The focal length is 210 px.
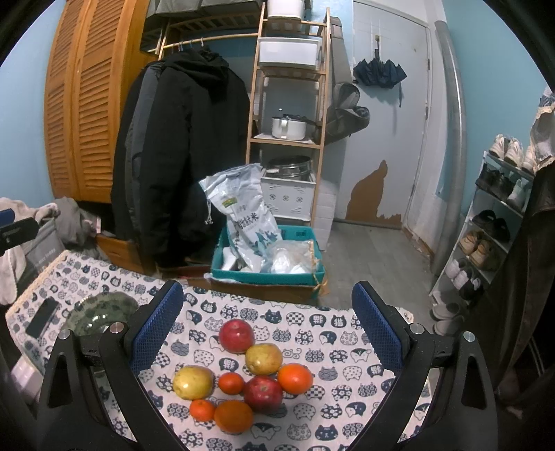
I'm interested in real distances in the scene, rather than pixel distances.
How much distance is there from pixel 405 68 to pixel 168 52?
5.420 ft

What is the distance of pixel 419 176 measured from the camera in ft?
4.763

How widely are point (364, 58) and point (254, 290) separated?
1.677 metres

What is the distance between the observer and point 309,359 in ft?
1.238

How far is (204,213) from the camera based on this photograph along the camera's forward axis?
2.388ft

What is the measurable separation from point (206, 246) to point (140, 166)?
0.397 m

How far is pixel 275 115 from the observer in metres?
1.003

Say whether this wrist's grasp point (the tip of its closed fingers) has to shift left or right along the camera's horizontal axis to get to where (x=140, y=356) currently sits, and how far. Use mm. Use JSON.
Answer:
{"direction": "left", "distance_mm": 50}

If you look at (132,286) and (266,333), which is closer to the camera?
(266,333)

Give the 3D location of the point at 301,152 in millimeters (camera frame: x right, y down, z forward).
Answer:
(171, -376, 1062)

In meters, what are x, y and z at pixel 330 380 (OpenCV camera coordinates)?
(0.124, 0.309, 0.330)

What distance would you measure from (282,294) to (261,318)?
217mm

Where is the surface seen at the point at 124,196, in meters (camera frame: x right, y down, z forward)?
(-0.552, -0.109, 0.681)

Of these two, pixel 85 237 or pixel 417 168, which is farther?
pixel 417 168

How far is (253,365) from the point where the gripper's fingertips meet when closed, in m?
0.278

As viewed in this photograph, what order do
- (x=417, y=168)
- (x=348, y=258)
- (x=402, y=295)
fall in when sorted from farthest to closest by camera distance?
(x=417, y=168) > (x=348, y=258) > (x=402, y=295)

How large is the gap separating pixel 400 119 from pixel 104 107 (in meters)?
1.892

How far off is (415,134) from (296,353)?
178.7cm

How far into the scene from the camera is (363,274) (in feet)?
3.877

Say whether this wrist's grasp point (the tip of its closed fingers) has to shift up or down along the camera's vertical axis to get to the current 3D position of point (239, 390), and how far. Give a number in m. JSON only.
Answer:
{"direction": "down", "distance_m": 0.253}

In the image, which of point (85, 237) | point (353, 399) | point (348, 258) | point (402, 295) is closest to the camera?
point (353, 399)

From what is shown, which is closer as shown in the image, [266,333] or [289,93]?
[266,333]

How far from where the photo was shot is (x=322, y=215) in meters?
1.241

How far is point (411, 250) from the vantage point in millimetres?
1418

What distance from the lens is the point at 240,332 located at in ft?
1.207

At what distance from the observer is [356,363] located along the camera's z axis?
0.358 m

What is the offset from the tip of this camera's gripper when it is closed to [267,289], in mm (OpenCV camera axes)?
(-2, 166, 518)
